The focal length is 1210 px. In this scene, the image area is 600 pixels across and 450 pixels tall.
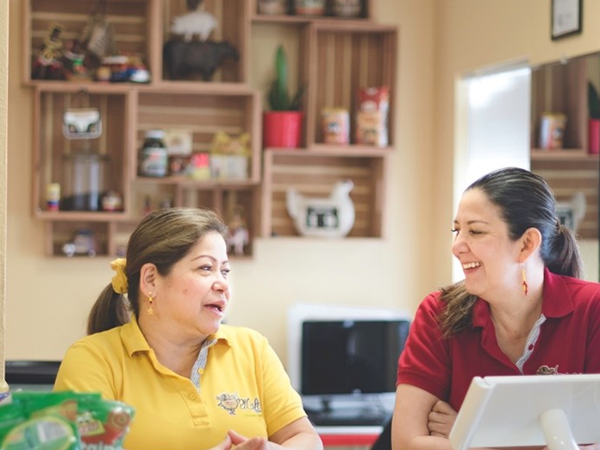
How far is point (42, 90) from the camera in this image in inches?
198

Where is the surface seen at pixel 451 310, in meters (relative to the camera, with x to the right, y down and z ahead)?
(0.31, 0.17, 2.45)

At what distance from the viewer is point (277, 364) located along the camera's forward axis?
2376mm

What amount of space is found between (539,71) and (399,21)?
1.18 metres

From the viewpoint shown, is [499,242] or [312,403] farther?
[312,403]

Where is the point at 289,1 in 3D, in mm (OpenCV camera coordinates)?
(-47, -982, 5333)

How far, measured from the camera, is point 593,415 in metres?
1.97

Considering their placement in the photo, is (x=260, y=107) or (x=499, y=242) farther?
(x=260, y=107)

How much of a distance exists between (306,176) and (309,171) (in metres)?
0.02

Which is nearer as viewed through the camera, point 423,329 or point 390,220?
point 423,329

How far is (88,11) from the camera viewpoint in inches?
203

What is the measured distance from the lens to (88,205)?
5.05m

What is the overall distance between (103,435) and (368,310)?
375 centimetres

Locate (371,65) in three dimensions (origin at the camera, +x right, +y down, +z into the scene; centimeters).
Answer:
(32, -72, 546)

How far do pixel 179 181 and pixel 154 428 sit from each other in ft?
9.66

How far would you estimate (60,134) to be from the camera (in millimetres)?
5162

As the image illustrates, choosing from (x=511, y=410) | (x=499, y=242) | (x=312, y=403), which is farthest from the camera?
(x=312, y=403)

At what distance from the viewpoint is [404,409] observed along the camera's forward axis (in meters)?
2.35

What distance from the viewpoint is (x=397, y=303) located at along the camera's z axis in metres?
5.49

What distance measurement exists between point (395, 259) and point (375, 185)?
35 cm

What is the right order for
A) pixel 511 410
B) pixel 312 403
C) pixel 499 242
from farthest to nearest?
1. pixel 312 403
2. pixel 499 242
3. pixel 511 410

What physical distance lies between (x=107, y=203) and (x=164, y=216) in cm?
270

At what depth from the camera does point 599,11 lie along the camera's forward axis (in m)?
4.04
